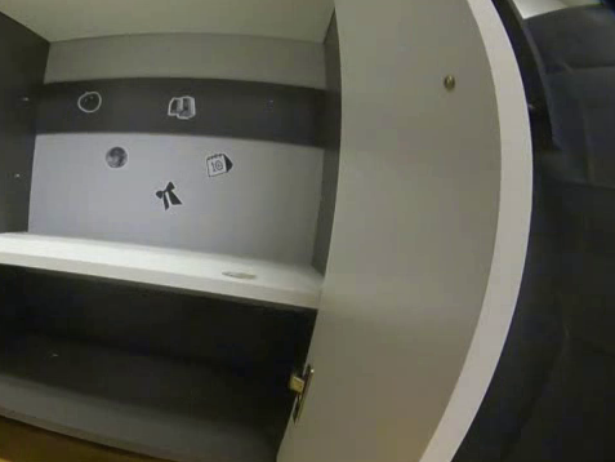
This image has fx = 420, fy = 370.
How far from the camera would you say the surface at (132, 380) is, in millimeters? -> 508 millimeters
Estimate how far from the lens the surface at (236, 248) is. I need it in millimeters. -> 627 millimeters
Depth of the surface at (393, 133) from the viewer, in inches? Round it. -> 10 inches
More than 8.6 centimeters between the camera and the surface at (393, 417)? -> yes
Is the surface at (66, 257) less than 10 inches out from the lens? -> no
